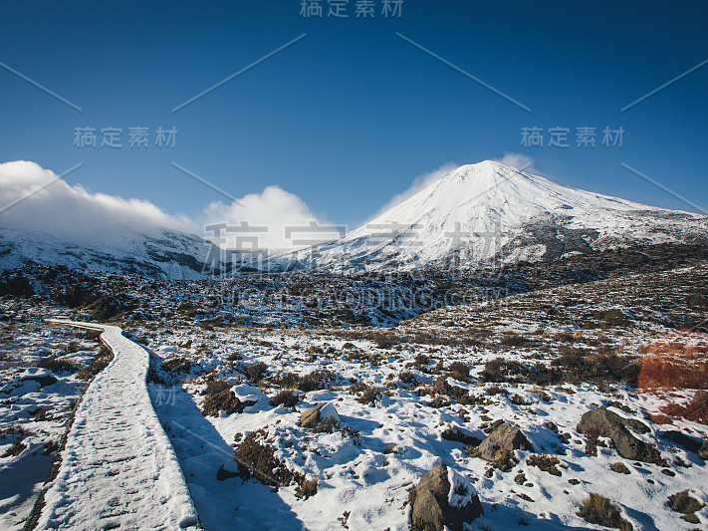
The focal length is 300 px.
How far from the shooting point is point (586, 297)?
41.4m

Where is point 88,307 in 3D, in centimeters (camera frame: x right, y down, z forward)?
(-3471, 558, 3871)

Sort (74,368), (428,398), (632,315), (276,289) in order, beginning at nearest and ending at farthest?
1. (428,398)
2. (74,368)
3. (632,315)
4. (276,289)

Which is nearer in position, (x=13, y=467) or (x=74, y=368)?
(x=13, y=467)

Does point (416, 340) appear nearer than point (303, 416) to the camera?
No

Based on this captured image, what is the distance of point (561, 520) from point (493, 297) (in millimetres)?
49707

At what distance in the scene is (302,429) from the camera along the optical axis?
325 inches

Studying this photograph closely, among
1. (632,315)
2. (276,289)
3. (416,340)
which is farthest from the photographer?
(276,289)

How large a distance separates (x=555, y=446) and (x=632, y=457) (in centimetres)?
155

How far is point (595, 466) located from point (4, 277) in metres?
68.7

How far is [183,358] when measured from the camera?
600 inches

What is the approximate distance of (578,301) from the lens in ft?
129

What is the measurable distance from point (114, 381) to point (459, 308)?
4202 centimetres

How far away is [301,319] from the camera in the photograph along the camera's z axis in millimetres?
37507

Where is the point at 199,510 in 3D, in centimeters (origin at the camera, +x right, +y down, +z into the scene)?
(-286, 455, 550)

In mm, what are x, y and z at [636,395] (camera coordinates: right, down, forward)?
(9973, 4608, 10669)

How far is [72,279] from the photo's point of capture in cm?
4885

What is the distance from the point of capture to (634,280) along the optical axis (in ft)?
160

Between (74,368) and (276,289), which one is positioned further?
(276,289)

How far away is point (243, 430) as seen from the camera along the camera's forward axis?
8.42 metres

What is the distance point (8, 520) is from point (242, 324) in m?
29.9

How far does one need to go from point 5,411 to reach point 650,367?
2352 cm

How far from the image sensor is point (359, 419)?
905 cm
